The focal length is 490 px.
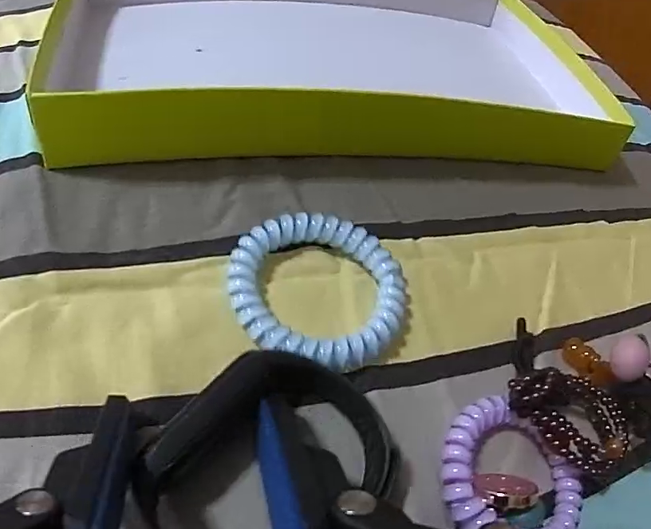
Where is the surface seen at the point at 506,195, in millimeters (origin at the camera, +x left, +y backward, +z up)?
(-79, -199, 29)

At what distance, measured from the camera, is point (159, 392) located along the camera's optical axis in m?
0.121

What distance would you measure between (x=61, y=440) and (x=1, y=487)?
21mm

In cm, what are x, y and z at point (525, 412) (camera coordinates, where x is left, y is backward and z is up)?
(-5.9, -12.8, -4.0)

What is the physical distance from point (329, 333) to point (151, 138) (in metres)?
0.089

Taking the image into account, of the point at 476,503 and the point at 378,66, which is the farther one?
the point at 378,66

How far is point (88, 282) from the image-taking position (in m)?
0.135

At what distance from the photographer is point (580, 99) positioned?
0.246 meters

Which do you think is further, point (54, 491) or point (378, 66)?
point (378, 66)

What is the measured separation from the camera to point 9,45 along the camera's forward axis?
0.204 m

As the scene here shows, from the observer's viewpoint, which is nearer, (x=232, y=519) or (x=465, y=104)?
(x=232, y=519)

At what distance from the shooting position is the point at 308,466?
9.0 centimetres

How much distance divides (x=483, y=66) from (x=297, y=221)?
185 millimetres

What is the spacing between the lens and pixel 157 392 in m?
0.121

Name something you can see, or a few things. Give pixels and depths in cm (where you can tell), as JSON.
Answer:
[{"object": "purple coil tie", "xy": [506, 475]}, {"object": "black band", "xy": [356, 415]}, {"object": "dark bead bracelet", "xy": [571, 415]}, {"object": "empty lime-green box", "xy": [327, 125], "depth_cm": 17.2}, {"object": "light blue coil hair tie", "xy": [317, 292]}]

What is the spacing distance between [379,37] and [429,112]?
10.8cm

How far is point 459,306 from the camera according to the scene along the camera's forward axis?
0.160 metres

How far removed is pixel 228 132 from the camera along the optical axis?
0.164m
